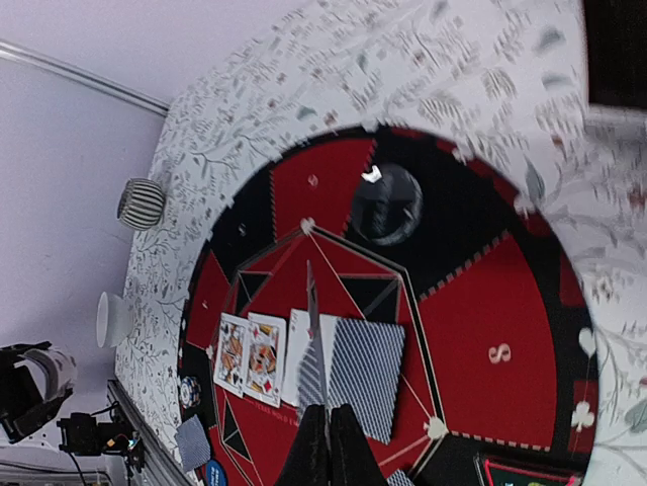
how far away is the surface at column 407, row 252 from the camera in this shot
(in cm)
23.9 cm

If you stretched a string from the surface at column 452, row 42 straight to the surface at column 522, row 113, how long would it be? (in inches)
3.9 in

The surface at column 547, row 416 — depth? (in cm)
14.9 cm

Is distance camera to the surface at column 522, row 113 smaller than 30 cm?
yes

